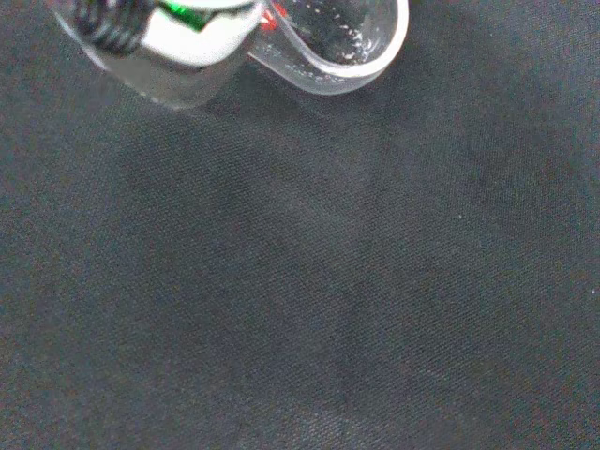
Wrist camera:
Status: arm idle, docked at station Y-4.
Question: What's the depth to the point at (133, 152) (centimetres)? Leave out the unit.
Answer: 13.7

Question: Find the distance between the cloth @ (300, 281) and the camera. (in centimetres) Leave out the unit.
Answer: 13.9

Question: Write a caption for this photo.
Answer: A clear rounded object and a shiny silvery one sit at the top edge of a dark fabric surface.

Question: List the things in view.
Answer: Dark fabric, clear rounded object, shiny silvery object

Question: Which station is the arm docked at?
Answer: The arm is docked at station Y-4.

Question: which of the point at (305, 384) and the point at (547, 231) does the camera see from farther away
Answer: point at (547, 231)

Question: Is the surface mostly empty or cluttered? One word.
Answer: Empty

